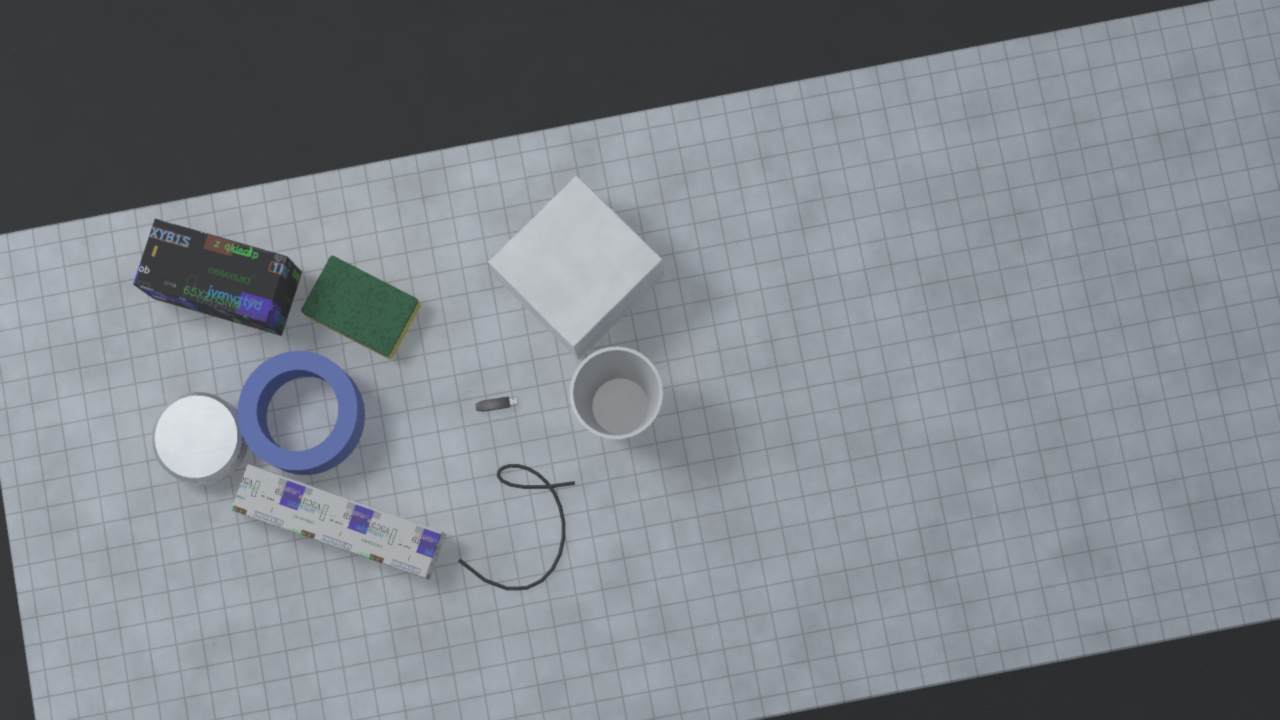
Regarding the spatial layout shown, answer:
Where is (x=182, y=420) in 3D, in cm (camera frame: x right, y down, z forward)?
(-42.6, 5.6, 206.0)

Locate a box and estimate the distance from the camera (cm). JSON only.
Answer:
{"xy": [339, 521], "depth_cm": 204.1}

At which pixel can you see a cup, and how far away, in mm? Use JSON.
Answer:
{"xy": [616, 392], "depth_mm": 2083}

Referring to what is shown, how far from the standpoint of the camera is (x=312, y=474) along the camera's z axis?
2.08 m

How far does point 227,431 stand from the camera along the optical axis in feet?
6.75

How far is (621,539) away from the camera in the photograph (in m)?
2.07

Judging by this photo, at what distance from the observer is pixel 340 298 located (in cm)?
208.3

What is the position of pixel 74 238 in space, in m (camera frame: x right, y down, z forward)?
(-0.543, -0.117, 2.125)

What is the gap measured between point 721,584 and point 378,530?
32.2cm

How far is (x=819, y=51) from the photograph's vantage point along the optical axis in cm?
281.3

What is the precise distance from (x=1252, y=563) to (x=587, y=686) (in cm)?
62.6

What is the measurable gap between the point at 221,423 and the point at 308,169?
0.81 m

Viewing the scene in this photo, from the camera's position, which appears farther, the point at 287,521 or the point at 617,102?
the point at 617,102

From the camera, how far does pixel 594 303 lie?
2.02 metres

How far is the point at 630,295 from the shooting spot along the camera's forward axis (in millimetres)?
2037

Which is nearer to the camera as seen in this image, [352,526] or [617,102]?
[352,526]

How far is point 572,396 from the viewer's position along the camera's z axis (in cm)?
198.8

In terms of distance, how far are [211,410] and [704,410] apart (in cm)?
46.0
